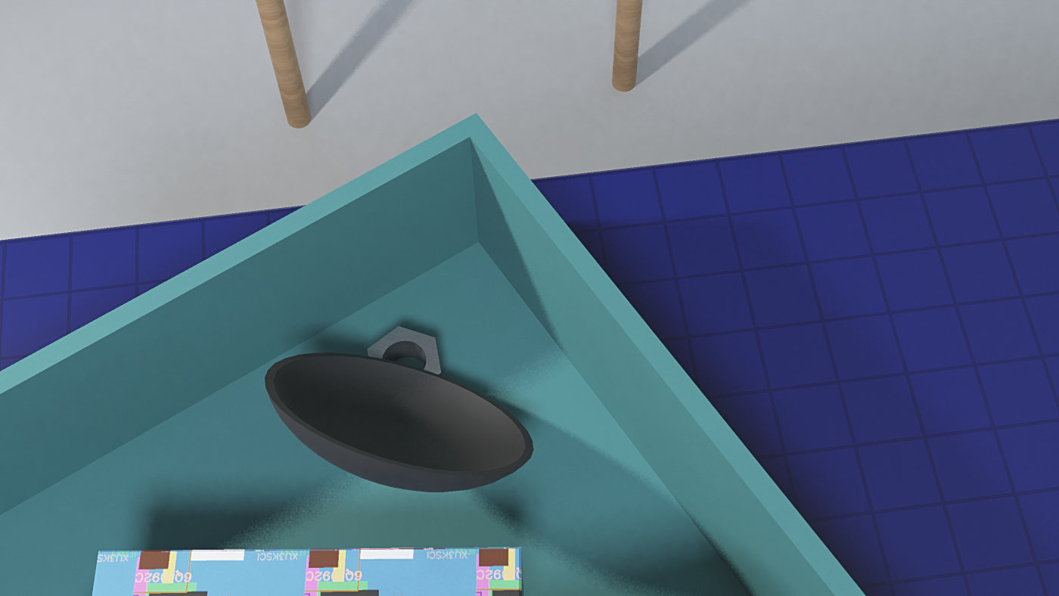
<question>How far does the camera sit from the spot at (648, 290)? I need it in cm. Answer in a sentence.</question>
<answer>The spot at (648, 290) sits about 57.4 cm away.</answer>
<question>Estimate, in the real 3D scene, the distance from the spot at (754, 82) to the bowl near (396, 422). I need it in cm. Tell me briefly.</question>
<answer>Roughly 126.1 cm.</answer>
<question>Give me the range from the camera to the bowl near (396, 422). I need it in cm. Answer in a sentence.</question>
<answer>Its depth is about 52.1 cm.</answer>
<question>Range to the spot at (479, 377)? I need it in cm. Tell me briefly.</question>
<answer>Maybe 55.3 cm.</answer>
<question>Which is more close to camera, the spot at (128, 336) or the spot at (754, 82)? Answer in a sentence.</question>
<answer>The closer one is the spot at (128, 336).</answer>
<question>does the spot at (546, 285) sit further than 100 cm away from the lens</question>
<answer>nope</answer>
